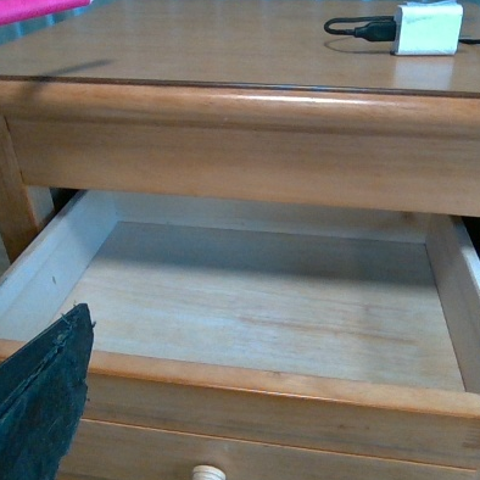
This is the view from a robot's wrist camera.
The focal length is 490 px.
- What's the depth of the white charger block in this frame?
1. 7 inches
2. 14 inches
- 2
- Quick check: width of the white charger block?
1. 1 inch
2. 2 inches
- 2
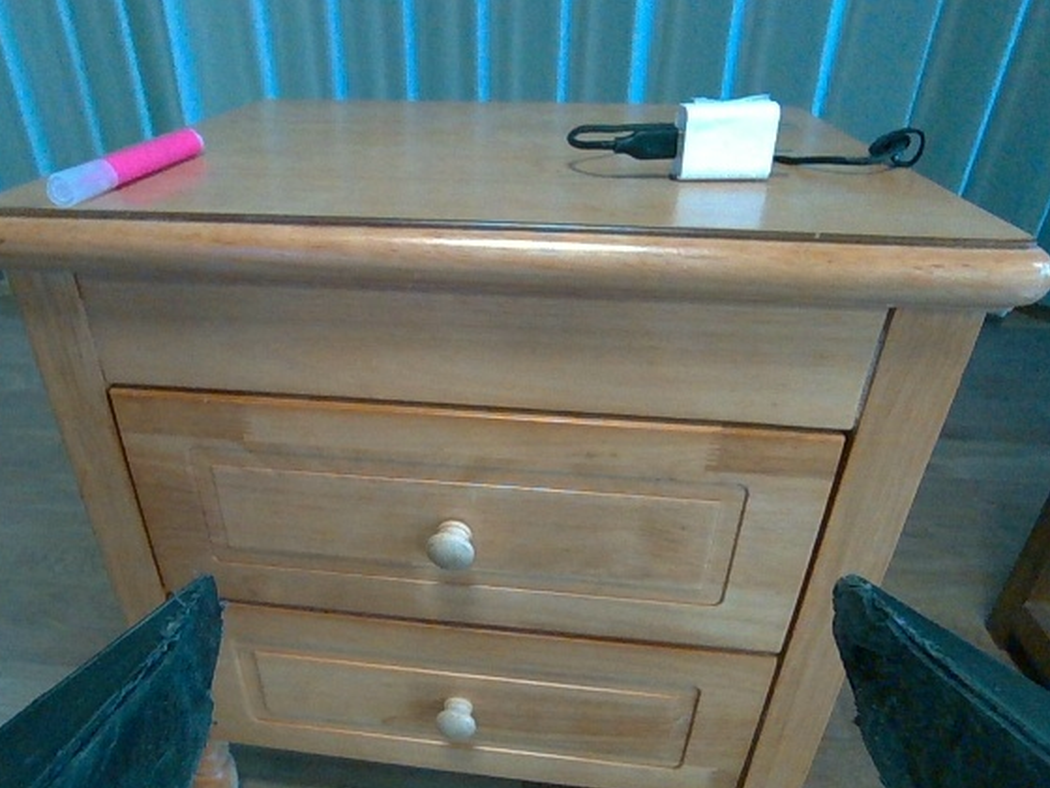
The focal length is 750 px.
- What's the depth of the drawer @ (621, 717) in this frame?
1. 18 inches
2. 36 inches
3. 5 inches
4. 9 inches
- 1
